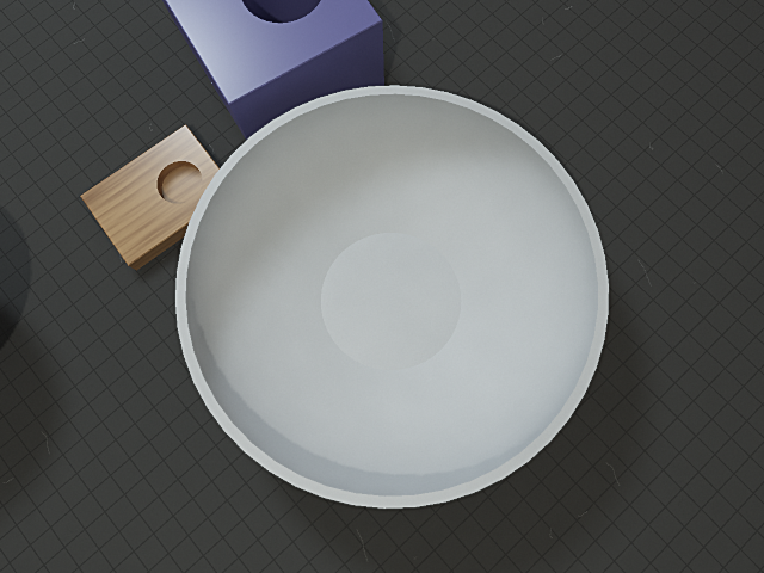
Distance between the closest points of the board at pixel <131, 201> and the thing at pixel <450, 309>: 0.024 meters
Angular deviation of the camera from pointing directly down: 13°
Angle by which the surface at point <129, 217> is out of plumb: 90°
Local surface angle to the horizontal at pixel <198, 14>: 0°
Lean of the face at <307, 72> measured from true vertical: 0°
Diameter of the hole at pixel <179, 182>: 0.026 meters
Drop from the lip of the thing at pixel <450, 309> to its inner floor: 0.050 meters
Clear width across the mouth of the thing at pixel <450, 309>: 0.194 meters
